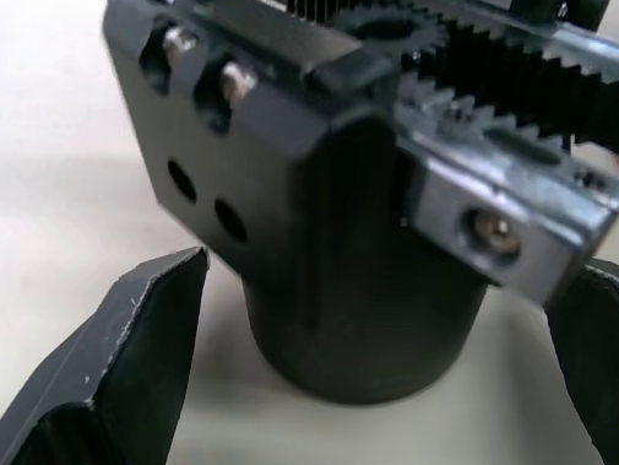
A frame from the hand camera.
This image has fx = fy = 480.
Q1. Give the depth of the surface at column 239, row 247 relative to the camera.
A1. 6 centimeters

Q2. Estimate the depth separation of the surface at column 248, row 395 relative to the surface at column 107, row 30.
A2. 3 centimeters

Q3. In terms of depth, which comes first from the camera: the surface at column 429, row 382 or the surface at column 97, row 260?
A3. The surface at column 429, row 382

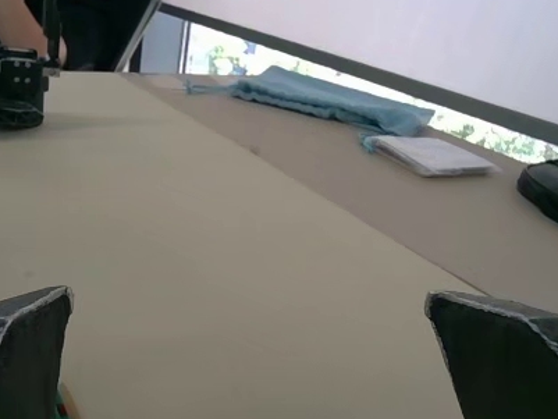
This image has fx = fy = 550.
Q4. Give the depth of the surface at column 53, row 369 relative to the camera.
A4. 9 centimeters

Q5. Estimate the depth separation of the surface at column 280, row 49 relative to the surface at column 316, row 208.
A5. 81 centimeters

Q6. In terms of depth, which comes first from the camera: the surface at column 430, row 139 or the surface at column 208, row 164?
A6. The surface at column 208, row 164

